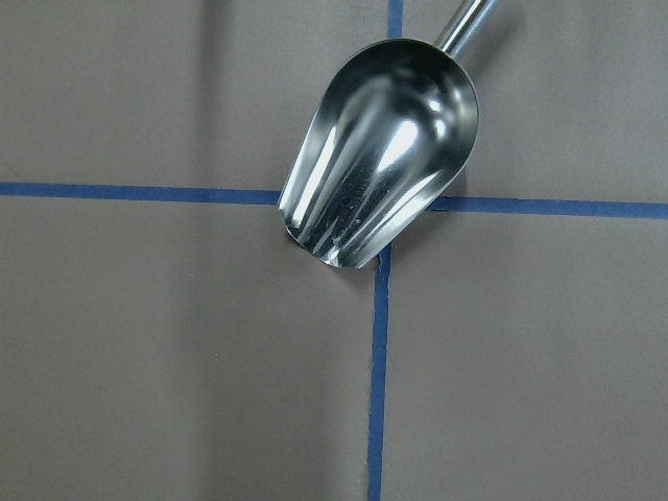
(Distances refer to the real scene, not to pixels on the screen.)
- Could you work out the distance between point (644,275) and point (77,156)?
- Close to 40.2 cm.
- For the log: distance between point (357,97) and the metal scoop at (381,146)? Not visible? Then just say "NOT_FOUND".
- Looks like 3.4 cm.
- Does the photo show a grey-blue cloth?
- No.
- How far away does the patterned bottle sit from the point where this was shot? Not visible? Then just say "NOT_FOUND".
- NOT_FOUND
